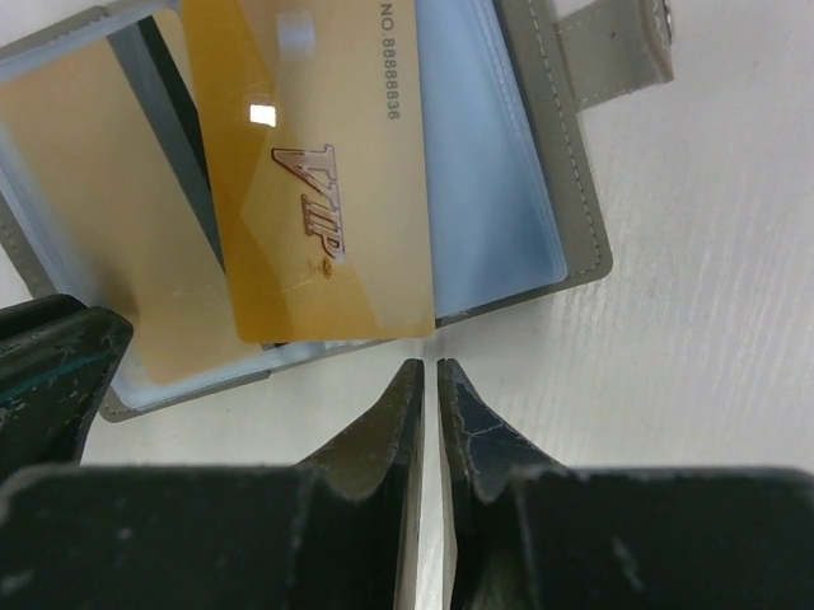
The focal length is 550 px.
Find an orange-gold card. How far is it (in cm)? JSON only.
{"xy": [304, 64], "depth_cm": 12.8}
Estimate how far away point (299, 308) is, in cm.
14.7
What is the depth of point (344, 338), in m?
0.148
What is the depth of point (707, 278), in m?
0.146
